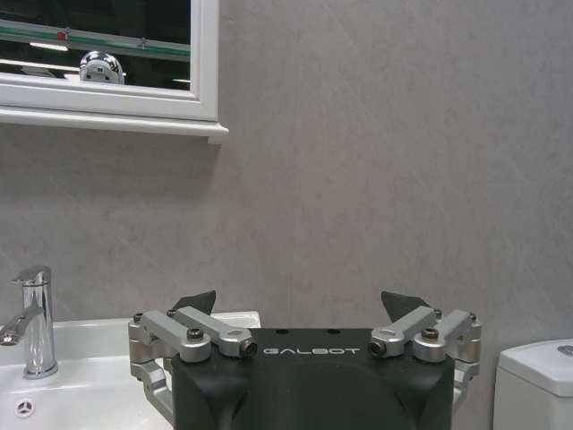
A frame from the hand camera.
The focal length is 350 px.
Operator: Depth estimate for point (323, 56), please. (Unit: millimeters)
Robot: 780 mm
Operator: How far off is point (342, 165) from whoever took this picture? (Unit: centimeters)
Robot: 81.0 cm
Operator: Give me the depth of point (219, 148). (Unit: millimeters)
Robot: 734 mm
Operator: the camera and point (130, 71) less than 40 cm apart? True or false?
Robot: false
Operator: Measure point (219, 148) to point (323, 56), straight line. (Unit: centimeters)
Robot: 31.3 cm
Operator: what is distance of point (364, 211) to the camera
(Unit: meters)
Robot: 0.833 m
